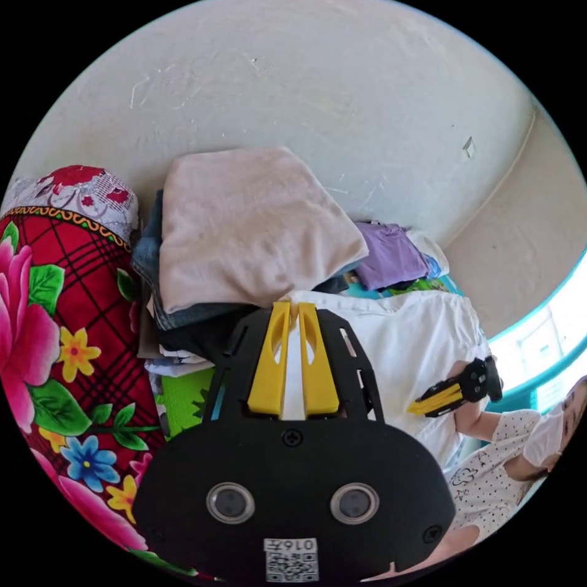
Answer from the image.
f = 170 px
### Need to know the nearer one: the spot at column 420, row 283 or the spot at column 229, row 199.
The nearer one is the spot at column 229, row 199.

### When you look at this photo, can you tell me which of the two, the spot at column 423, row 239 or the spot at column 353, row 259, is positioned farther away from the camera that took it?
The spot at column 423, row 239 is further.

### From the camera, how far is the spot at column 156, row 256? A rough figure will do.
Its depth is about 230 millimeters.

